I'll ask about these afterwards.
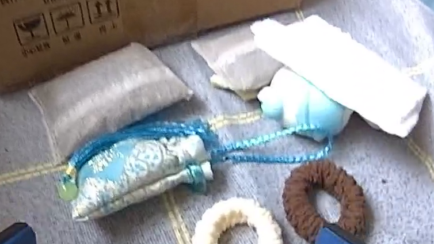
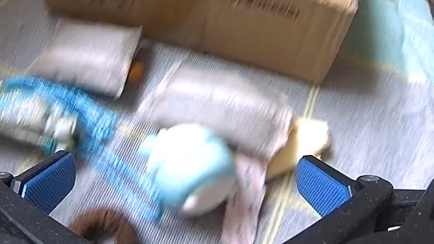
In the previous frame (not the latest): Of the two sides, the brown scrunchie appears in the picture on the right.
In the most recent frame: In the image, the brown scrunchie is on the left.
